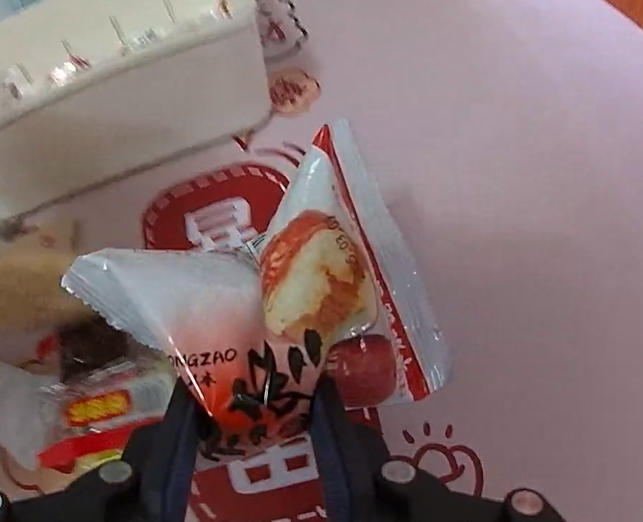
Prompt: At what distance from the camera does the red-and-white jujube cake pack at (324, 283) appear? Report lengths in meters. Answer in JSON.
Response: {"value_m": 0.112}

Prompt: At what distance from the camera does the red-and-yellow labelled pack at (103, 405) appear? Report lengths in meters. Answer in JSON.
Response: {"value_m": 0.157}

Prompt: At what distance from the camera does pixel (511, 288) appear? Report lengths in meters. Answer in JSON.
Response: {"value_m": 0.200}

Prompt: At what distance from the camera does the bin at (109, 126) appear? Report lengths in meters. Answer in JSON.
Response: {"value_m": 0.230}

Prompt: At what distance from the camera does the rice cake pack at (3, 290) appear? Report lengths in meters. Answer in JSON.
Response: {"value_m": 0.169}

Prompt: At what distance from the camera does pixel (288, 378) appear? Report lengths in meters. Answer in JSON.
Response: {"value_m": 0.104}

